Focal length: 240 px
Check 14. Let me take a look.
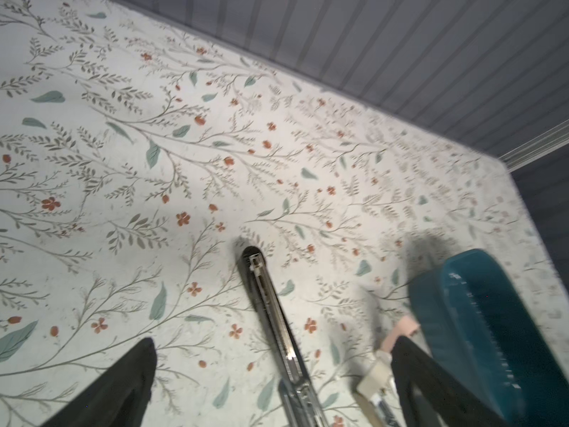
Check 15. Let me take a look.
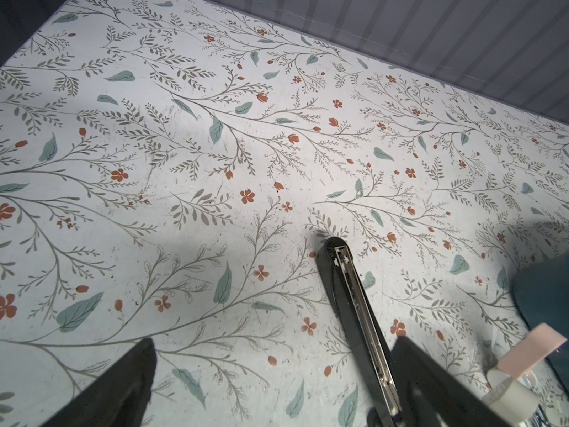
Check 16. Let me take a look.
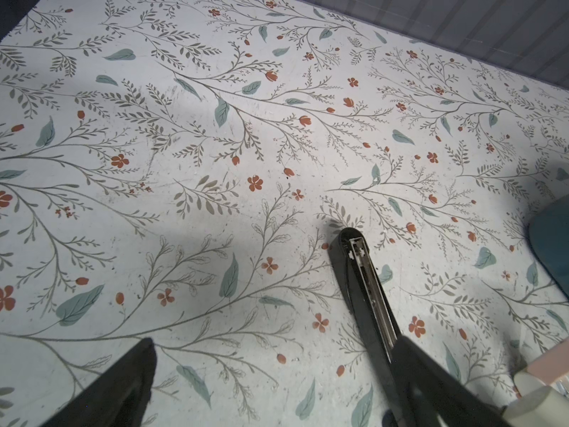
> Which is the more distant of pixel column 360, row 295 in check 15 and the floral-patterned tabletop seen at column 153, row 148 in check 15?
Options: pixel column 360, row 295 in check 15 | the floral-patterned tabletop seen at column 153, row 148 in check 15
the floral-patterned tabletop seen at column 153, row 148 in check 15
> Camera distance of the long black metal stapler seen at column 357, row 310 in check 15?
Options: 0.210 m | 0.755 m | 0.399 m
0.210 m
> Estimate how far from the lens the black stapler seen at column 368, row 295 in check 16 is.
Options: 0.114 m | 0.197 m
0.197 m
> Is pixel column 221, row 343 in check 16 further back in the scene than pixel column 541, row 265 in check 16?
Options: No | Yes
No
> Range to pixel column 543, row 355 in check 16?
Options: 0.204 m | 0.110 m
0.204 m
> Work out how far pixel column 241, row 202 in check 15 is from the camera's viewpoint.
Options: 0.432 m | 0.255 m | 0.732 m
0.255 m
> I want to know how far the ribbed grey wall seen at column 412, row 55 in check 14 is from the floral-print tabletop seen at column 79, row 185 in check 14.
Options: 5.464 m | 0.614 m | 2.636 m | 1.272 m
0.614 m
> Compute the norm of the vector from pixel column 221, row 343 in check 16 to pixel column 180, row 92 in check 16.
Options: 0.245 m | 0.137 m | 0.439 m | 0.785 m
0.245 m
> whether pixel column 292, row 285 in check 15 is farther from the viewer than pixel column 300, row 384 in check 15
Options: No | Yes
Yes
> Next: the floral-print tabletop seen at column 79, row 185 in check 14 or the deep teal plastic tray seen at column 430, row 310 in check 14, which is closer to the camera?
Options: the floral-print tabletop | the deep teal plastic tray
the floral-print tabletop
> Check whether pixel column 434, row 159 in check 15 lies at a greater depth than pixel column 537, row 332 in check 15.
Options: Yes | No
Yes
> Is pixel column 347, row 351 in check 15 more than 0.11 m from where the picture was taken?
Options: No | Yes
Yes
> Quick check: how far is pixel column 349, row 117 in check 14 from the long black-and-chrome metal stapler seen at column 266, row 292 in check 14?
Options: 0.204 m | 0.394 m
0.394 m
